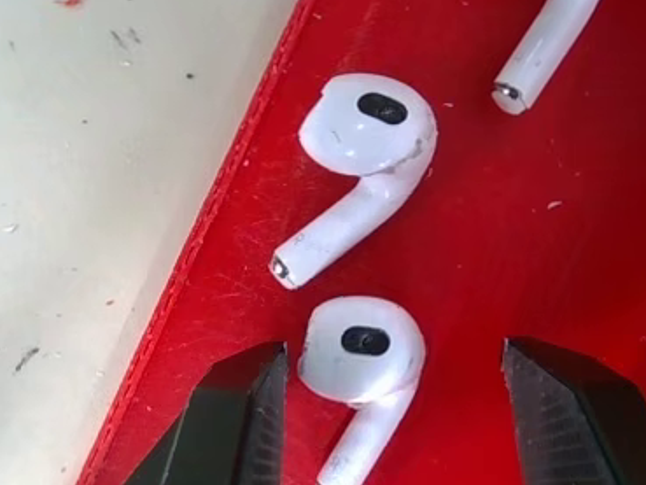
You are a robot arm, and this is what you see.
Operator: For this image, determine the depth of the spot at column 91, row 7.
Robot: The camera is 0.111 meters from the spot at column 91, row 7.
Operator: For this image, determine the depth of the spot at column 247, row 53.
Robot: The camera is 0.110 meters from the spot at column 247, row 53.
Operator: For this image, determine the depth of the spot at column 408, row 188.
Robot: The camera is 0.107 meters from the spot at column 408, row 188.
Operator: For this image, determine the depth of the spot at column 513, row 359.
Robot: The camera is 0.091 meters from the spot at column 513, row 359.
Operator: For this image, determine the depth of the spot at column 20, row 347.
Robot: The camera is 0.112 meters from the spot at column 20, row 347.
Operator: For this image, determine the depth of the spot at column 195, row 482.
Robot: The camera is 0.065 meters from the spot at column 195, row 482.
